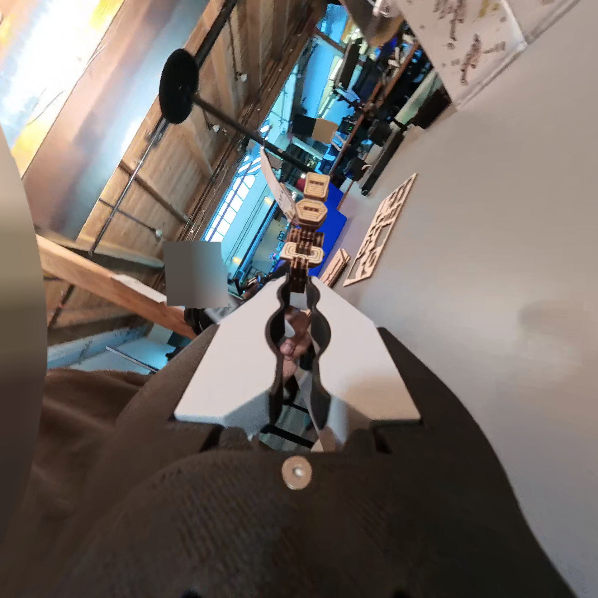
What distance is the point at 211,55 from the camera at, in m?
About 4.11 m.
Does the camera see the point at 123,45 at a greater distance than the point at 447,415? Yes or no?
Yes.
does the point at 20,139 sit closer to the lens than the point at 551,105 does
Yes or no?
No.
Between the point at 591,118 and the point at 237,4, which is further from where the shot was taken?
The point at 237,4.
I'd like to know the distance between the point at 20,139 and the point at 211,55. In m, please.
About 3.67 m.
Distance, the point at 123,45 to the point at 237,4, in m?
About 3.21 m.
